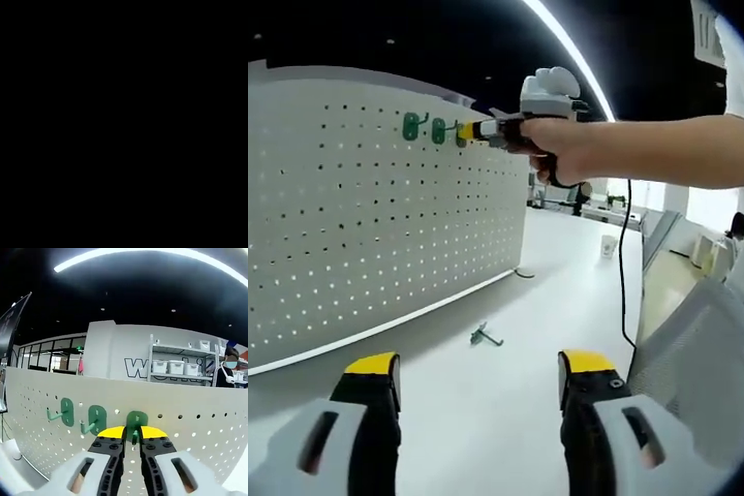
<question>Could you estimate how much farther the white table at (556, 280) is from the camera than the white pegboard mounting plate at (350, 208), in centimeters?</question>
<answer>Around 34.1 cm.</answer>
<question>Any idea how far the white table at (556, 280) is from the white pegboard mounting plate at (350, 208), in centimeters?</question>
<answer>Around 50.4 cm.</answer>
<question>Distance from the loose metal hook at (484, 333) to the spot at (499, 426), in centimeters?</question>
<answer>Around 16.1 cm.</answer>
